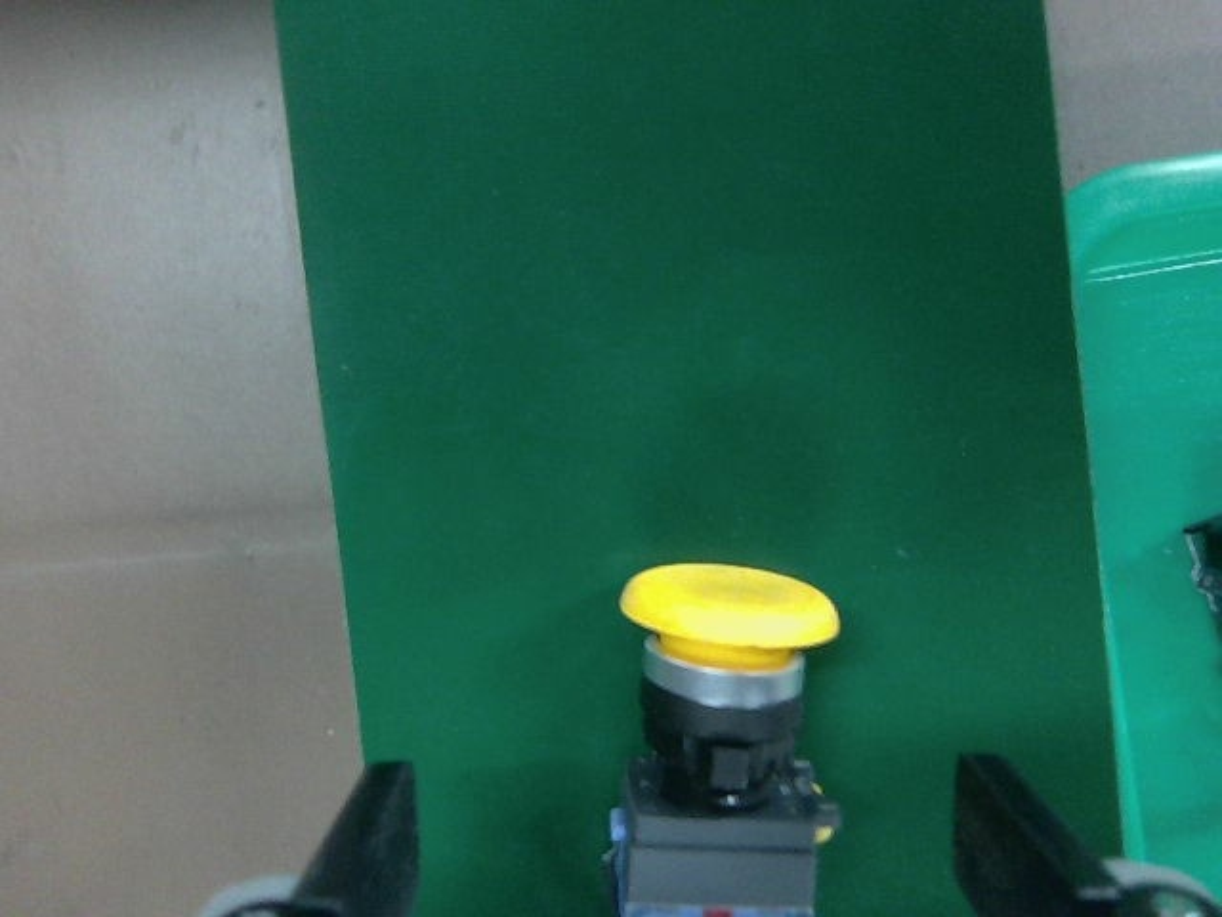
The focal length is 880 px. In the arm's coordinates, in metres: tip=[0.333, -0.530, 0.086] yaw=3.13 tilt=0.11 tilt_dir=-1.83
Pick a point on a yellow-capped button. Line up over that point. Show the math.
Yellow-capped button: at (718, 616)
Where the gripper would land: (682, 784)
Error right in the picture ≈ 0.007 m
Error up in the picture ≈ 0.031 m
Picture right, in the arm's axes = (cos(yaw), sin(yaw)) = (cos(3.13), sin(3.13)) = (-1.000, 0.012)
Picture up, in the arm's axes = (-sin(yaw), cos(yaw)) = (-0.012, -1.000)
Move = error right × picture right + error up × picture up = 0.007 × (-1.000, 0.012) + 0.031 × (-0.012, -1.000) = (-0.007, -0.031) m
New position = tip + move = (0.333, -0.530) + (-0.007, -0.031) = (0.326, -0.561) m
Distance to move = √((-0.007)² + (-0.031)²) = 0.032 m
Lined up before moving (within 0.02 m)? 0.032 ≥ 0.02, so no
